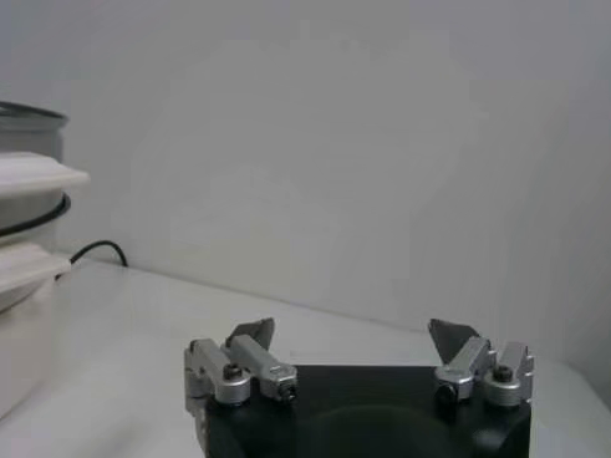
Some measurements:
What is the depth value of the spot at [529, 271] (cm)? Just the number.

49.4

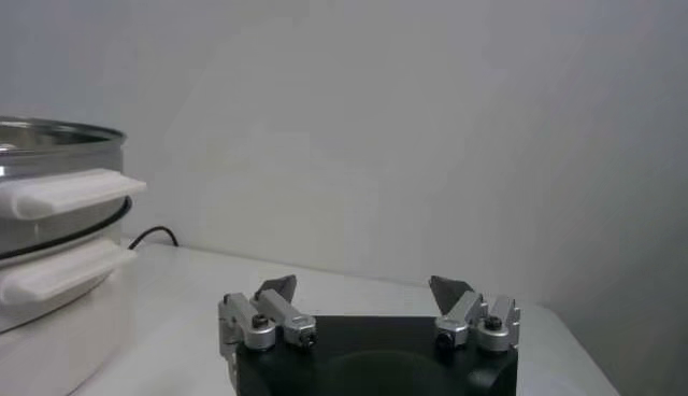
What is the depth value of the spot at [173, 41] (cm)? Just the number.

56.1

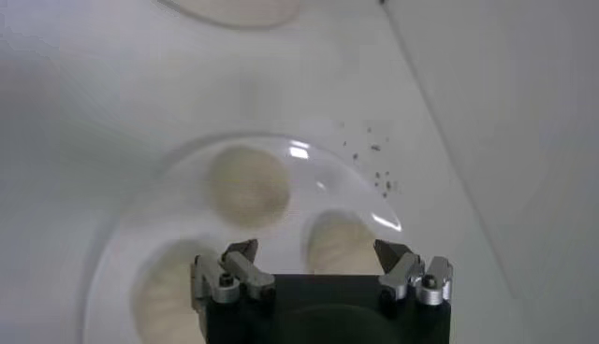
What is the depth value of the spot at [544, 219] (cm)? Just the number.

38.2

